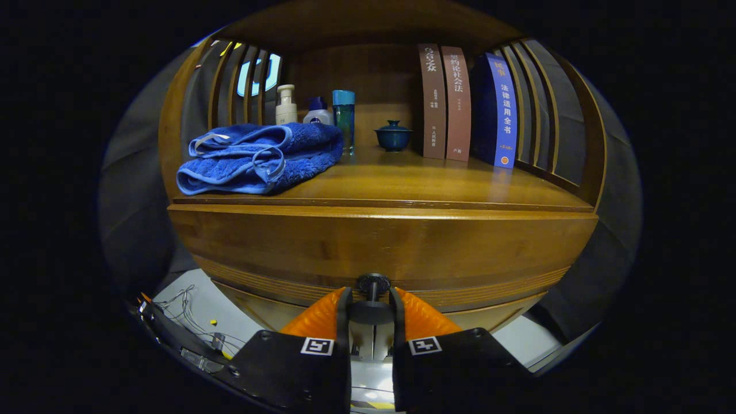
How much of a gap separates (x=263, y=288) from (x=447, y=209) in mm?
183

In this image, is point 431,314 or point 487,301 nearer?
point 431,314

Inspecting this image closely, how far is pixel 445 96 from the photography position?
0.738 ft

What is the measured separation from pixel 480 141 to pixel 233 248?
424 mm

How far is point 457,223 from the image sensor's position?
0.11 meters

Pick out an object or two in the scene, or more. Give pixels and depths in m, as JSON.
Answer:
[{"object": "countertop", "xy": [414, 181], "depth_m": 0.156}, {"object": "drawer knob", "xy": [374, 283], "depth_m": 0.126}]

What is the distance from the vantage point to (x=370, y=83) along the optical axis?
0.34 metres

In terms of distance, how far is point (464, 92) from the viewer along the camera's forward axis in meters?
0.21

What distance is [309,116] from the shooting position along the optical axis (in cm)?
30.5

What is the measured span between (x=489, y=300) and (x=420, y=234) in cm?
12.0

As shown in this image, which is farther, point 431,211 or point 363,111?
point 363,111

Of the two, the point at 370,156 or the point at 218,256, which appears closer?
the point at 218,256

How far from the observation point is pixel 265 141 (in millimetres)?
144

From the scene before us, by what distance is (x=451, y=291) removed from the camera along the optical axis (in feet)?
0.45

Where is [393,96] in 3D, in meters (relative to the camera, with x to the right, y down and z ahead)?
(0.051, -0.319, 0.356)

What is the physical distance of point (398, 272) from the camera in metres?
0.13

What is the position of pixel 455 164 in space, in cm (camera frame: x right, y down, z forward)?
(12.0, -8.3, 24.2)

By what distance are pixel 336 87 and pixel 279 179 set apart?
15.64 inches
